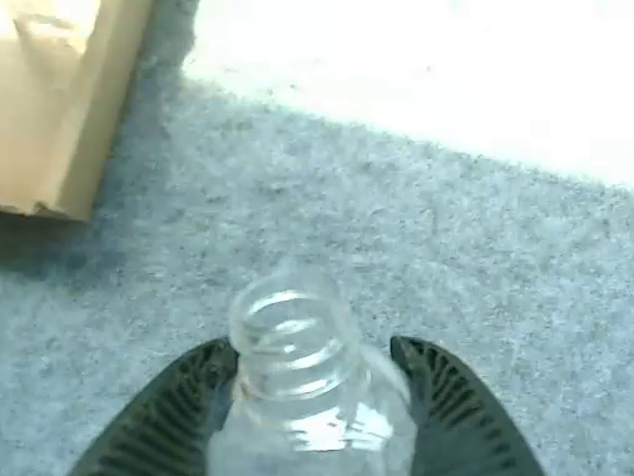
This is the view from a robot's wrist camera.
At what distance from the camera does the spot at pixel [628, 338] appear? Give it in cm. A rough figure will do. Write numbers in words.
twenty-one centimetres

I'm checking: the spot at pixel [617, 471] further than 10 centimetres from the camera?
yes

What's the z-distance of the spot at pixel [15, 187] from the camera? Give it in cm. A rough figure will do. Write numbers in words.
nineteen centimetres

